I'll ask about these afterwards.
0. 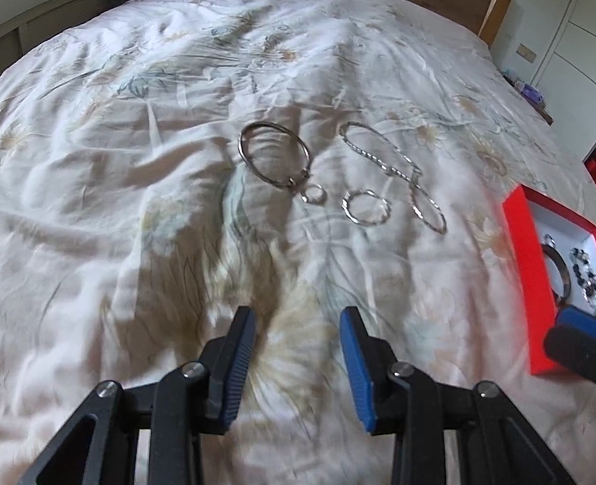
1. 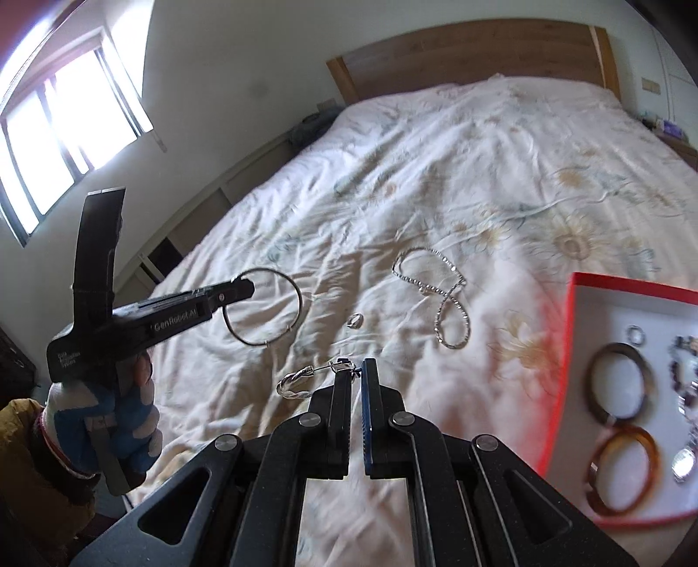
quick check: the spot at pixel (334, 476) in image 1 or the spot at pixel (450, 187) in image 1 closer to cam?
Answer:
The spot at pixel (334, 476) in image 1.
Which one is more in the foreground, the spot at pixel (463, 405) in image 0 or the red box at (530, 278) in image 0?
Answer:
The spot at pixel (463, 405) in image 0.
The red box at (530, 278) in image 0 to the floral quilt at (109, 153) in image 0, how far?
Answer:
39 centimetres.
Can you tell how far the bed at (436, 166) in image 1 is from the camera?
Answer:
46 centimetres.
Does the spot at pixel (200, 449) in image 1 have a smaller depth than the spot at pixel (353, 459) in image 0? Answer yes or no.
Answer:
No.
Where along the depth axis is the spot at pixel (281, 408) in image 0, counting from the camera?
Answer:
14 centimetres.
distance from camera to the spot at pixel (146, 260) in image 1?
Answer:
108 centimetres.
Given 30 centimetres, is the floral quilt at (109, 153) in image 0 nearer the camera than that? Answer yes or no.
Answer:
Yes.
